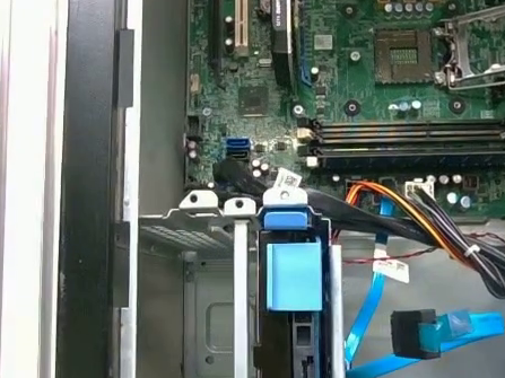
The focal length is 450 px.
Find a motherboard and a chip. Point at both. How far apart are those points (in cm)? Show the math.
Motherboard: at (318, 80), depth ≈ 32.5 cm
Chip: at (253, 97), depth ≈ 32.5 cm
Difference across the image ≈ 4.8 cm
Depth difference = 32.5 - 32.5 = 0.0 cm
Straight-line distance = sqrt(difference across the image^2 + depth difference^2) = sqrt(4.8^2 + 0.0^2) = 4.8 cm
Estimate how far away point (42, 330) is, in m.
0.338
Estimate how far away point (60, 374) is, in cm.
15.7
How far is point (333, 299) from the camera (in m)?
0.183
